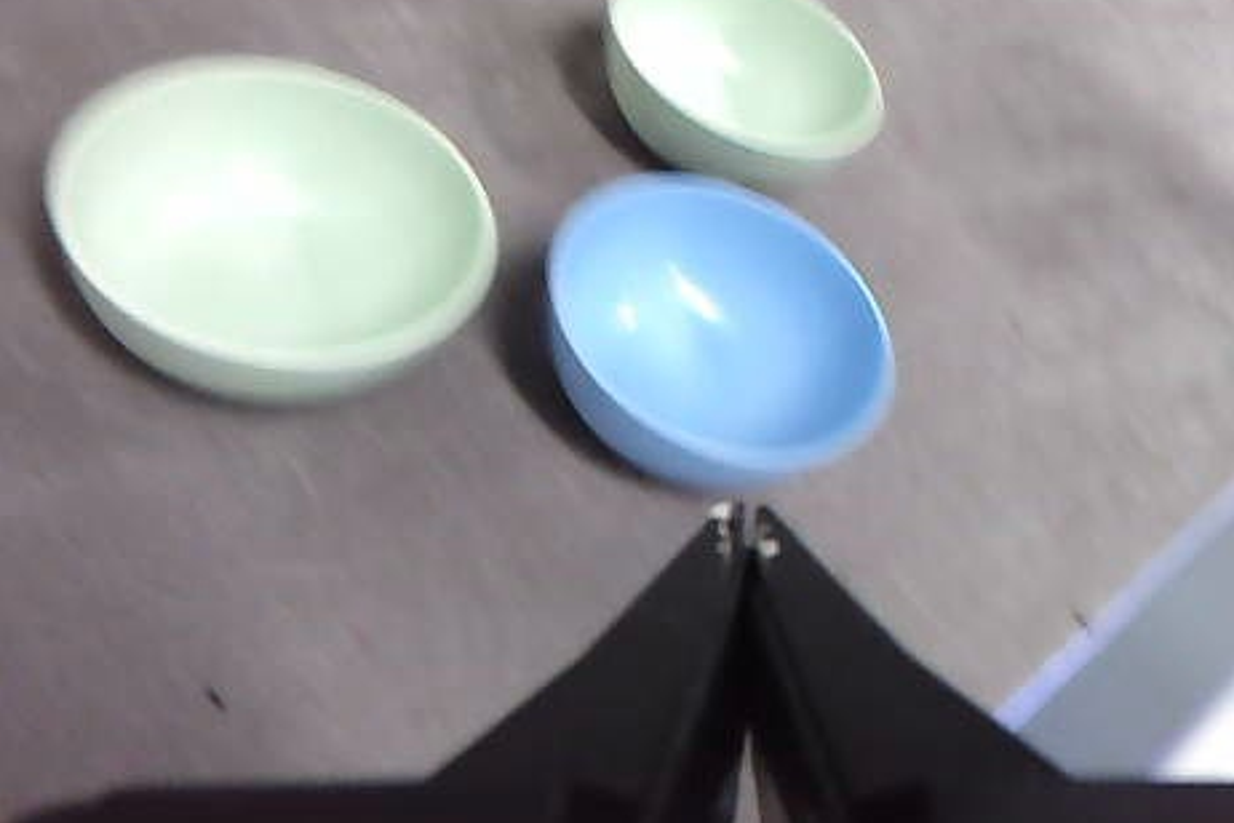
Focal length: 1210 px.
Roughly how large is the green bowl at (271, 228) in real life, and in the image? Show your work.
Real span ≈ 13.6 cm
Edge pixels: (54, 229), (492, 229)
Apparent span = 492 - 54 = 438 px
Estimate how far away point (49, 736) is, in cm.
32.7
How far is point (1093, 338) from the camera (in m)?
0.62
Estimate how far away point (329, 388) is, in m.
0.39
